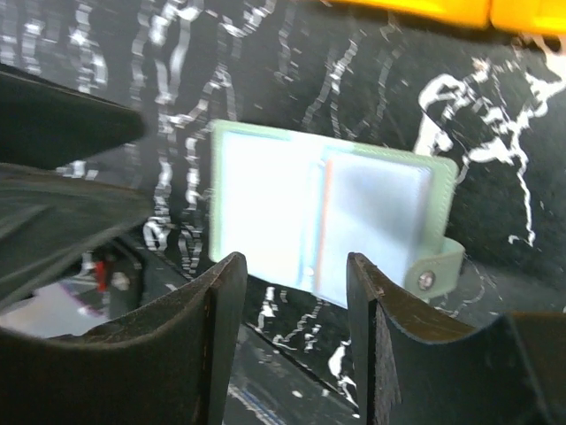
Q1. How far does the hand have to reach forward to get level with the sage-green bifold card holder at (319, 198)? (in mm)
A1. 72

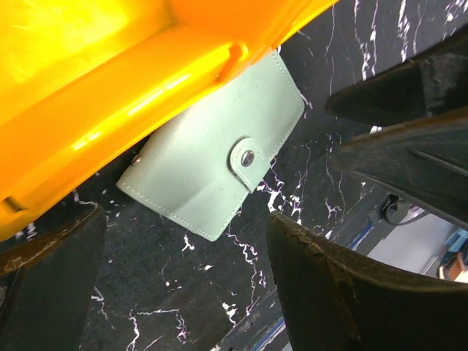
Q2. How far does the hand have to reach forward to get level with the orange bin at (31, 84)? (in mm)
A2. 22

